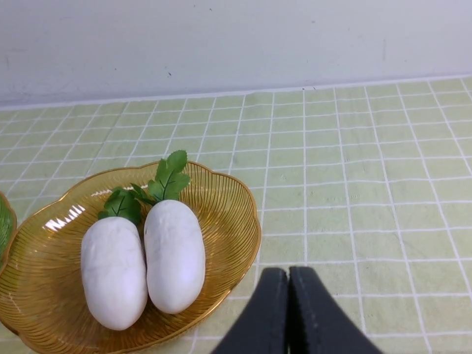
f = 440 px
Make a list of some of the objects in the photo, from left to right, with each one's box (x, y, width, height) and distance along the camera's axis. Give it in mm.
1. white radish: [81, 216, 67, 114], 388 mm
2. white radish: [144, 200, 62, 114], 399 mm

